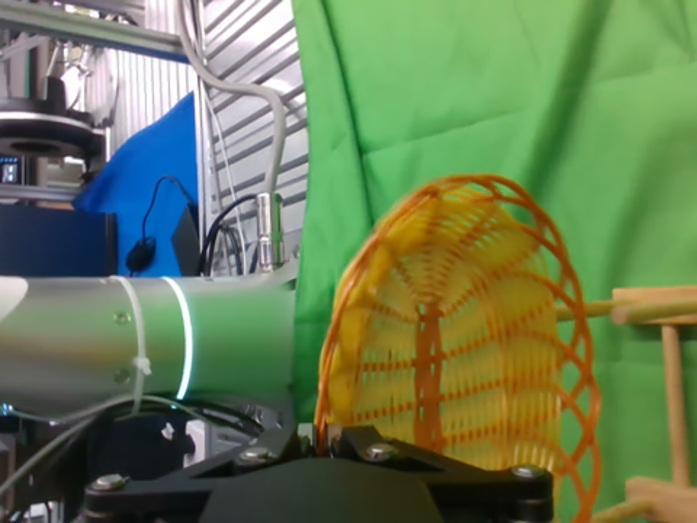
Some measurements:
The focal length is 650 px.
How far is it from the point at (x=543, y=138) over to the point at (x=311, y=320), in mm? Around 271 mm.
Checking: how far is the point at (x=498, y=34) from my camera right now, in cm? Around 51 cm.
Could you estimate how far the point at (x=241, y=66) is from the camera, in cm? Around 84 cm.
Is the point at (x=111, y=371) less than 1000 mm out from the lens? Yep.
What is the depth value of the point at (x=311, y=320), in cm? Around 62 cm.
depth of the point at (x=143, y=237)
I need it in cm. Around 129 cm.
